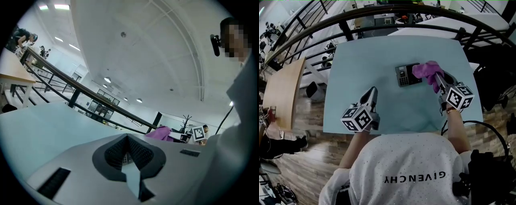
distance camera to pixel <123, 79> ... 4.28m
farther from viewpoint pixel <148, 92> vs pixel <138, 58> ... pixel <148, 92>
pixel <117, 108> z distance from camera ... 0.80m
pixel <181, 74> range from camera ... 2.02m
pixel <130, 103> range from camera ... 7.21m
